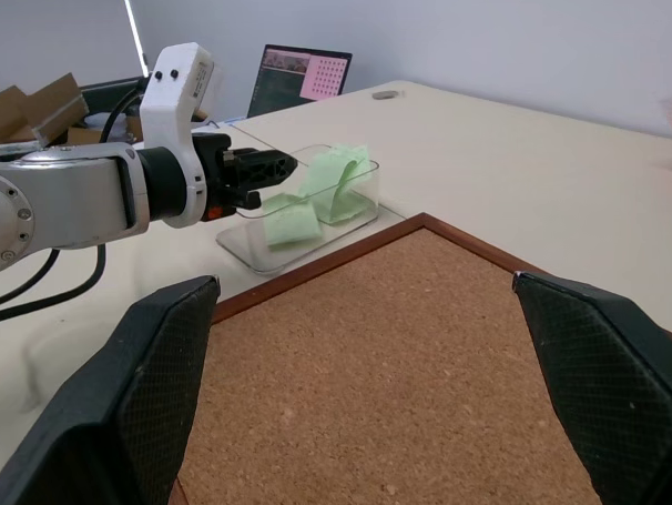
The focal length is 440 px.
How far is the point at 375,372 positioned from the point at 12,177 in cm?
21.6

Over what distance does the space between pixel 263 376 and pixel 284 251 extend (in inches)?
5.59

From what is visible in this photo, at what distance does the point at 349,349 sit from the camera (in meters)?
0.27

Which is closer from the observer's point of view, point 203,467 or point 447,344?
point 203,467

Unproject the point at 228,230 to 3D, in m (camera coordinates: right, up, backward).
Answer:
(-0.104, 0.022, -0.421)

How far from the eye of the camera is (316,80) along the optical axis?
0.95 meters

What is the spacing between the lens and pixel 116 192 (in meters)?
0.25

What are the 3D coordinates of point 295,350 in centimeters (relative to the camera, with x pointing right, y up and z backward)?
(-2.6, -6.2, -27.6)

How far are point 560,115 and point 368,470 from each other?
588mm

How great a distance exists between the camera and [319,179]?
0.38 metres

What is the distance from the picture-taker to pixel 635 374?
0.06 metres

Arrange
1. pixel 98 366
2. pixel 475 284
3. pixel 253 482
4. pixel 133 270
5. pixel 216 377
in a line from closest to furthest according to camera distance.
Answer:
pixel 98 366 → pixel 253 482 → pixel 216 377 → pixel 475 284 → pixel 133 270

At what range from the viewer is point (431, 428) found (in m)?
0.22

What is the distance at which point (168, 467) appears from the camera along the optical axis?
0.07 meters

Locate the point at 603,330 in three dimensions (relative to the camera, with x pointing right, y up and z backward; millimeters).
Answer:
(43, -12, -71)

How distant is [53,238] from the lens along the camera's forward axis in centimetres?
23.0

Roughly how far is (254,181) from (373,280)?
117 mm

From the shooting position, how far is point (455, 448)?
0.21 metres

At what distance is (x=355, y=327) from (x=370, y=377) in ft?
0.14

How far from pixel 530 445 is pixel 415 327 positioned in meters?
0.10

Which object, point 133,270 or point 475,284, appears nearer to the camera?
point 475,284

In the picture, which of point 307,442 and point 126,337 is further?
point 307,442

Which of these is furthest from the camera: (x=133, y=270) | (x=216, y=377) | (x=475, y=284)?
(x=133, y=270)
